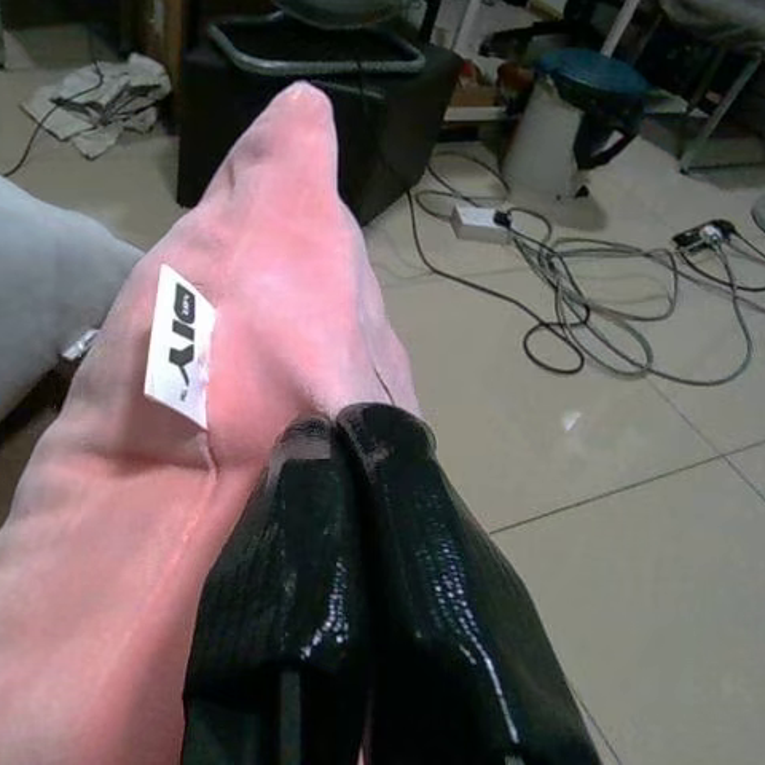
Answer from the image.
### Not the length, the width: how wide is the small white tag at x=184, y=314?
1.2 centimeters

